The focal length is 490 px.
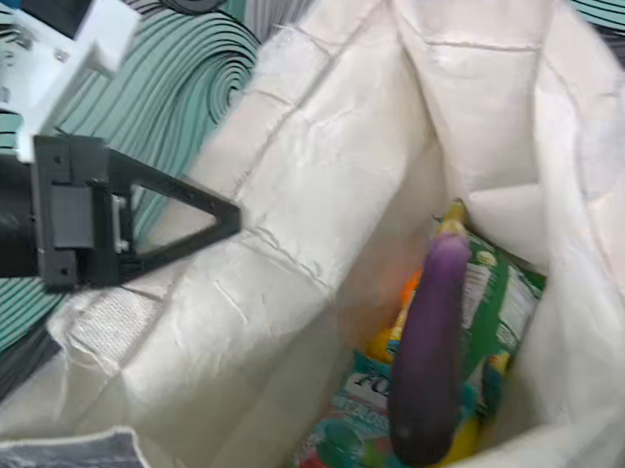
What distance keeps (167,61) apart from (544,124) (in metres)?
0.505

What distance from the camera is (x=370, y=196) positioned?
1.190 ft

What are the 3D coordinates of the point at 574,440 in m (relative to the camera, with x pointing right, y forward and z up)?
(0.099, 0.168, -0.073)

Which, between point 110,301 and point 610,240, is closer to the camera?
point 610,240

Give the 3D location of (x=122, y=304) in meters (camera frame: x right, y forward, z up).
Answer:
(-0.099, 0.277, -0.037)

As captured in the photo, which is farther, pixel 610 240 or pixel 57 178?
pixel 57 178

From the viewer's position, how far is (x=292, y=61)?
0.324 metres

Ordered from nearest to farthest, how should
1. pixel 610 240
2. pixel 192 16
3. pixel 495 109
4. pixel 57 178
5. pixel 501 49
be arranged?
pixel 610 240 → pixel 57 178 → pixel 501 49 → pixel 495 109 → pixel 192 16

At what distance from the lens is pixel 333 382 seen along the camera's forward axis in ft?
1.324

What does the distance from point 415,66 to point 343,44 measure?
0.050 m

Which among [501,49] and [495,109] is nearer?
[501,49]

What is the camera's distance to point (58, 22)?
0.265m

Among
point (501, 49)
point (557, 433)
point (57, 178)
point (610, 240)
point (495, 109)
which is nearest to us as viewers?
point (557, 433)

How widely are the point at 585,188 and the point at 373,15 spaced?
173mm

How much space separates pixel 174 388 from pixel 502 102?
0.814 ft

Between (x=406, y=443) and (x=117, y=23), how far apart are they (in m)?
0.276

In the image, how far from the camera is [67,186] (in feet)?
0.777

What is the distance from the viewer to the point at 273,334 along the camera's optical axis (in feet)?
1.036

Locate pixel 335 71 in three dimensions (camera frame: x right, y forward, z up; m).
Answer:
(0.018, 0.331, 0.096)

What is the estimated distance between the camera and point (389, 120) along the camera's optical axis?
1.171ft

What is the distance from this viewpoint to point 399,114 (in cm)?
35.9

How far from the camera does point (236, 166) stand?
0.321 m

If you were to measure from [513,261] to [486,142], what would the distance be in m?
0.139
